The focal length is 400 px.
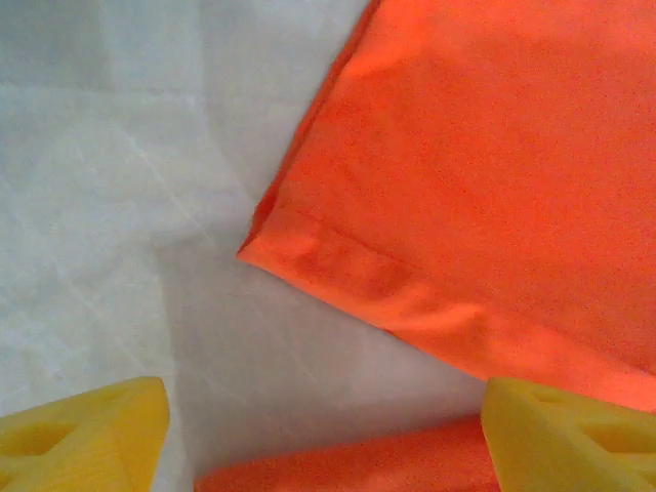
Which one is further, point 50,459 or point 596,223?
point 596,223

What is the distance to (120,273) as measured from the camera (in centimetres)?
11.8

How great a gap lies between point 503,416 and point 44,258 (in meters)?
0.125

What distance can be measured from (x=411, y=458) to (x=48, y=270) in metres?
0.130

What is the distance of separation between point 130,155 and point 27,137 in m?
0.027

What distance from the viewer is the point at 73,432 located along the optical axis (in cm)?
6.7

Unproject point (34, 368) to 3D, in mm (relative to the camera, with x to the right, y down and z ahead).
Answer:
(-81, 34, 112)

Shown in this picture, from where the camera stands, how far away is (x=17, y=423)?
69 millimetres

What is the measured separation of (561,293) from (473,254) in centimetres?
4.3

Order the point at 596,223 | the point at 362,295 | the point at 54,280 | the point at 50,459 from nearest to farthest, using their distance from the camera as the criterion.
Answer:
1. the point at 50,459
2. the point at 54,280
3. the point at 362,295
4. the point at 596,223

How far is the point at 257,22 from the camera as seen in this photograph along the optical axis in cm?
13.0

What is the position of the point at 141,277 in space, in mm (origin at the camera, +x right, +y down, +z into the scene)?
(-54, 9, 120)

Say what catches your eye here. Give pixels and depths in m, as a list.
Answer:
- orange shorts (461, 185): 0.150 m

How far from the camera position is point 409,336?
0.143 m

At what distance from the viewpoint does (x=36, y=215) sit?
0.112 m

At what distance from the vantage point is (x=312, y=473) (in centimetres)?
12.9

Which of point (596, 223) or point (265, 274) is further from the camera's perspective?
point (596, 223)

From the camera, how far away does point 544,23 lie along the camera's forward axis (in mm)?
161
